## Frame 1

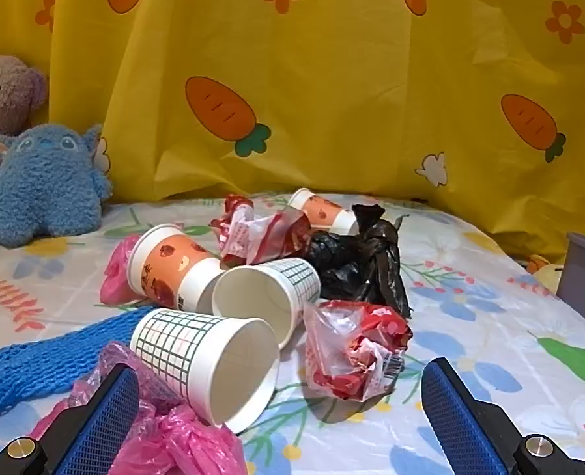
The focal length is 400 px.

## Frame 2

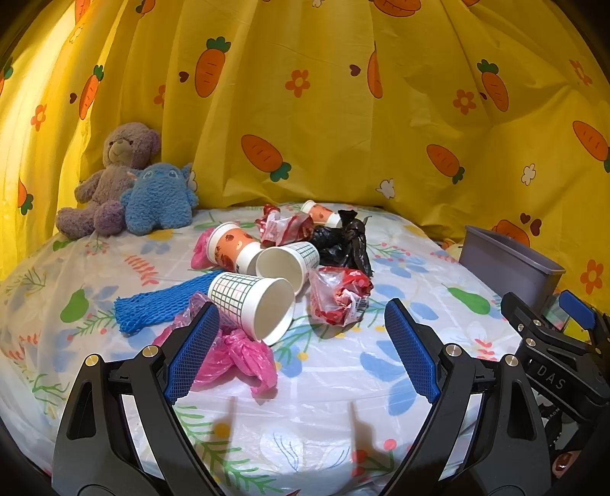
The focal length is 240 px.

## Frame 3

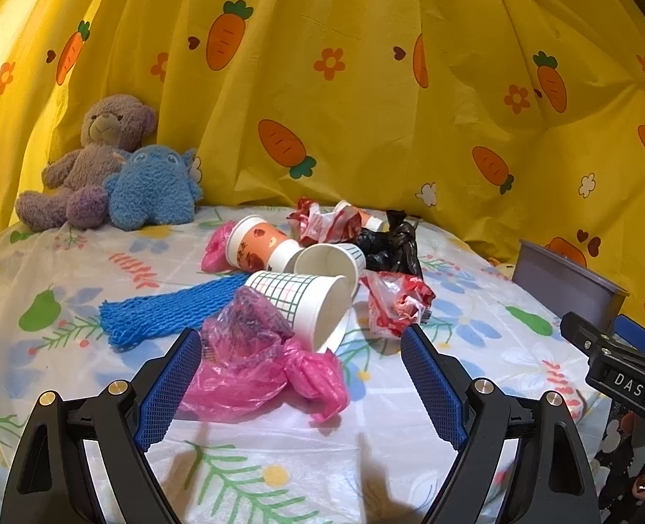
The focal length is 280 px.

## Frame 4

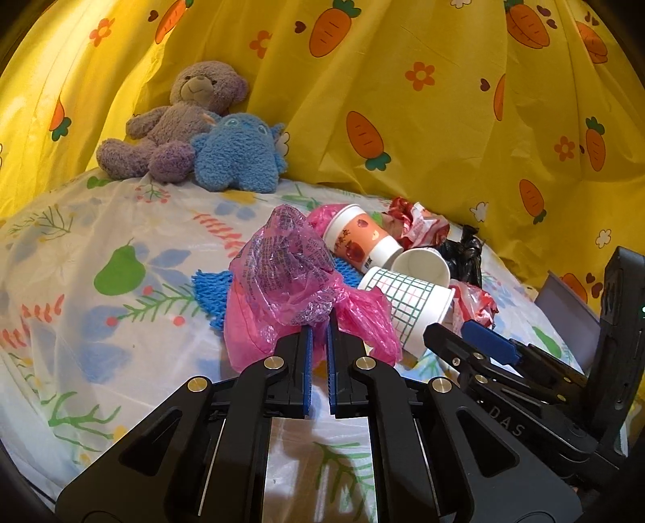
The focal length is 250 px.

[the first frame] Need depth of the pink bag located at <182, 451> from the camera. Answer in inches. 6
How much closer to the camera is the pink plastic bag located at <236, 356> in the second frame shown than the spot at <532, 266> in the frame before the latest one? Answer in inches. 9
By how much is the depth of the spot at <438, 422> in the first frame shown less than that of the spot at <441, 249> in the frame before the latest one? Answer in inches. 16
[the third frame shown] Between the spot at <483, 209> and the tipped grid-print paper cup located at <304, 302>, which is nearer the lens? tipped grid-print paper cup located at <304, 302>
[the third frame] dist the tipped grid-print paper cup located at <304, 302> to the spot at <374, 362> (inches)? 3
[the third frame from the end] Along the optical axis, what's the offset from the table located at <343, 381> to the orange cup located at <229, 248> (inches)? 5
